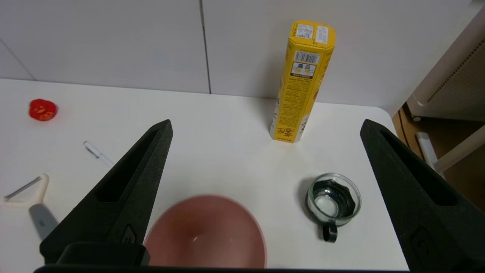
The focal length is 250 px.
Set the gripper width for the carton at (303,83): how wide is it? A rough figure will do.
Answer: About 0.06 metres
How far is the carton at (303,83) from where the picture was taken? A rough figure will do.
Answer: About 0.36 metres
